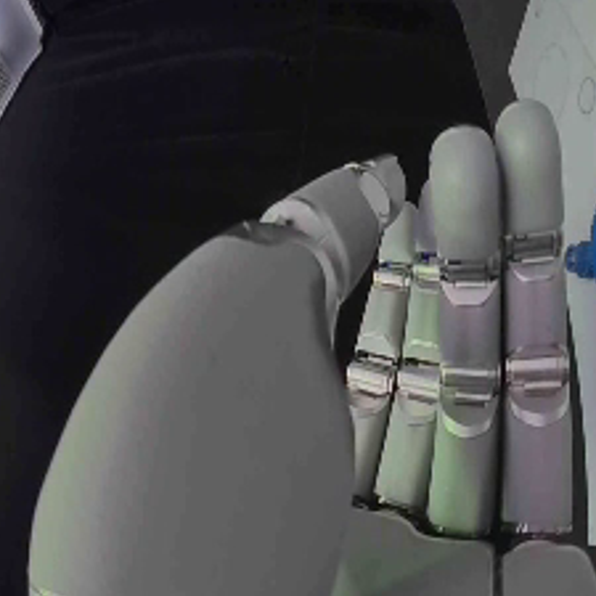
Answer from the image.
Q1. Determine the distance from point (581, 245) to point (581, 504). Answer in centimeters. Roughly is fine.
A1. 15 cm.

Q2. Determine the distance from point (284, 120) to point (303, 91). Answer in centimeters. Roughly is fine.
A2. 10 cm.

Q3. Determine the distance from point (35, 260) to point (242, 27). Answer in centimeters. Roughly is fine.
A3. 82 cm.

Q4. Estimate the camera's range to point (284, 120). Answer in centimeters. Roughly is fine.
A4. 86 cm.

